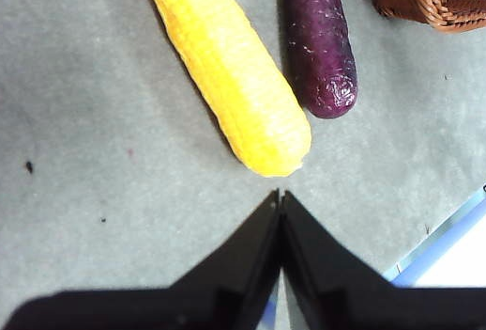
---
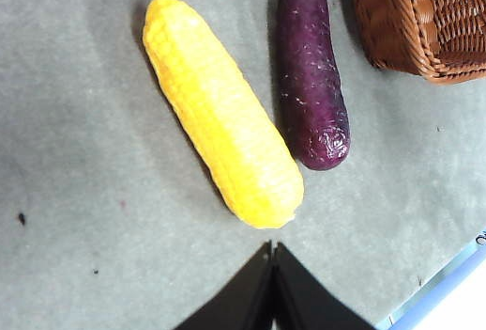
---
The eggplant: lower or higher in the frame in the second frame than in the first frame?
Lower
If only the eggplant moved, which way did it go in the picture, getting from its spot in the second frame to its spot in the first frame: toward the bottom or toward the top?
Toward the top
